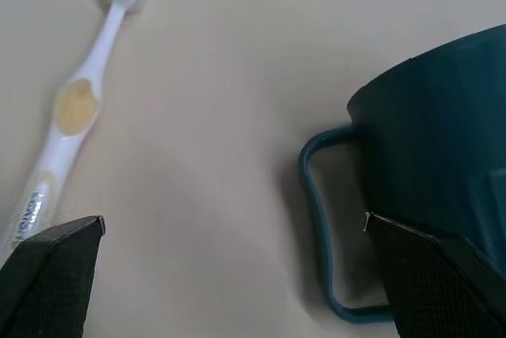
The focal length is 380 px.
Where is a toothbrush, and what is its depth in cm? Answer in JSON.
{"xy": [80, 95], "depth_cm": 15.7}
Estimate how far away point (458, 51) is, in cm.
11.6
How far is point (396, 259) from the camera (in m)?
0.086
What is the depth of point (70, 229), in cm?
8.5
